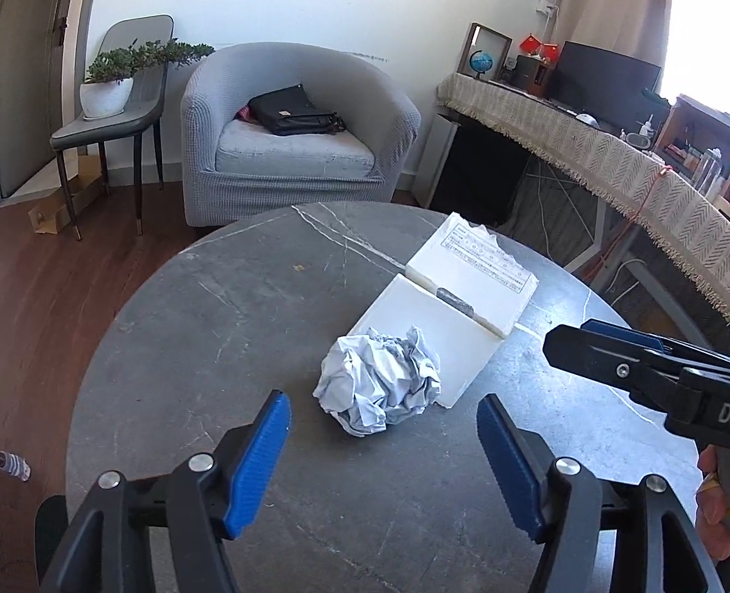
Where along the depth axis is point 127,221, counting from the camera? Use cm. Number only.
108.7
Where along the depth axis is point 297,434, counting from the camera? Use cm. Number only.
15.1
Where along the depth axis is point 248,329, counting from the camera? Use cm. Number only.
19.2
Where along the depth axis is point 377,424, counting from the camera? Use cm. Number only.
14.6
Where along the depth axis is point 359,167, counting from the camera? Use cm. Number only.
98.4
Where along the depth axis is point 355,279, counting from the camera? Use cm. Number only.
24.9
